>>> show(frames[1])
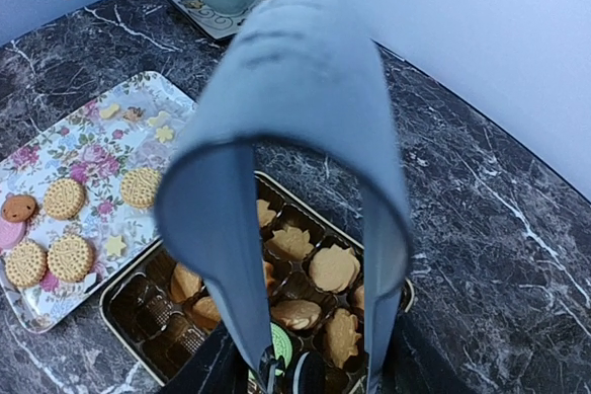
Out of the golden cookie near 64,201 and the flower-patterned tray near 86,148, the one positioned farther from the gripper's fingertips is the flower-patterned tray.
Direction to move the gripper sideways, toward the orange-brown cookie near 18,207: left.
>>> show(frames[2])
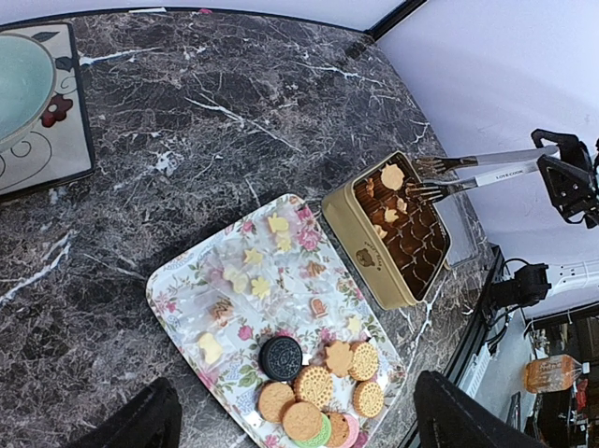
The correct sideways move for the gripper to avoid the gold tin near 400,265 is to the left.
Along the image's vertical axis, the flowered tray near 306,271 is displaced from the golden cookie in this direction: up.
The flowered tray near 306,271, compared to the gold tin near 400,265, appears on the left side in the image.
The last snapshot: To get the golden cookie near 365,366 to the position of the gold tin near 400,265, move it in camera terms 2.2 inches to the right, 4.5 inches up and 2.3 inches forward.
